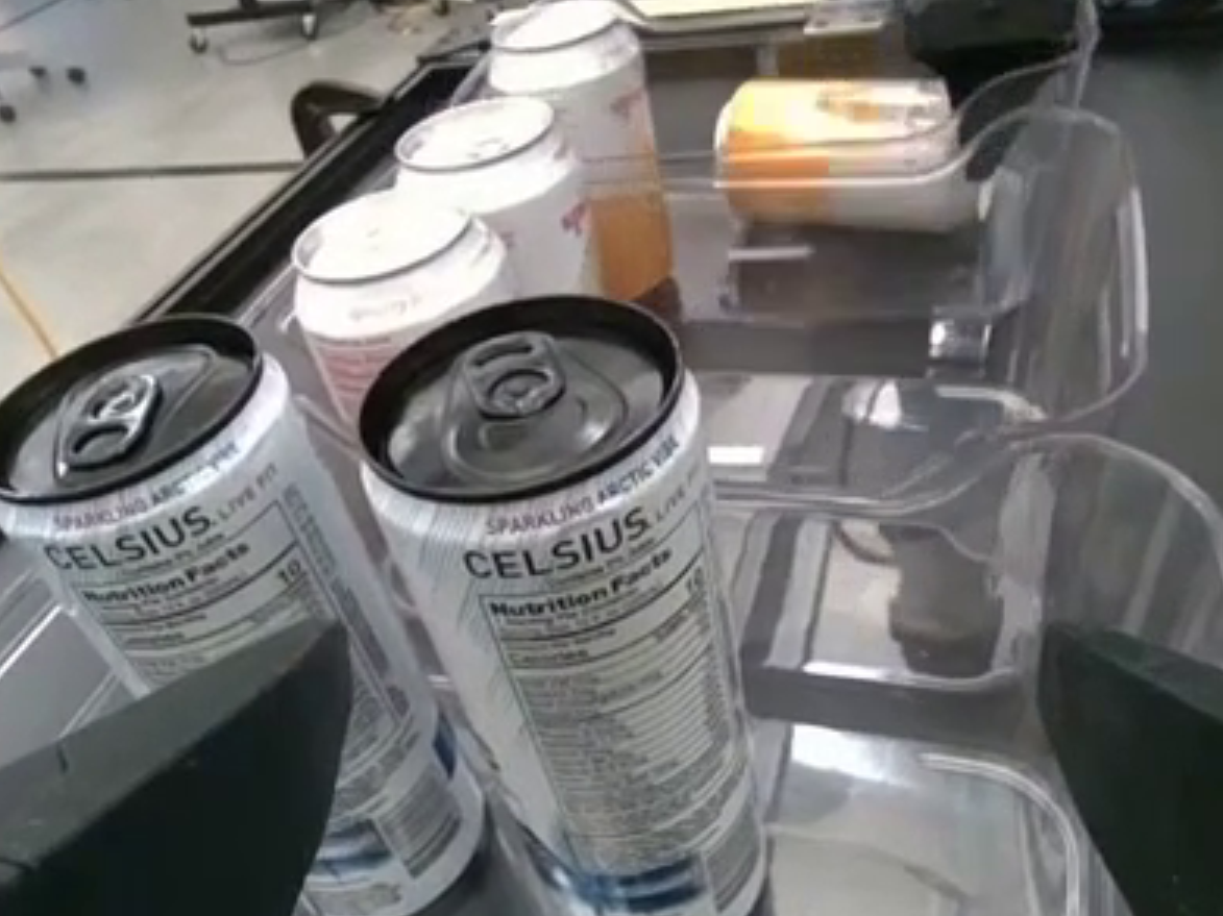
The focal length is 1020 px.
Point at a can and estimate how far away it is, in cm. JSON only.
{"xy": [536, 486], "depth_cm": 14.7}
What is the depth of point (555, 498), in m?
0.15
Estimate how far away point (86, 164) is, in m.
3.52
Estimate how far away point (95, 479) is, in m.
0.17
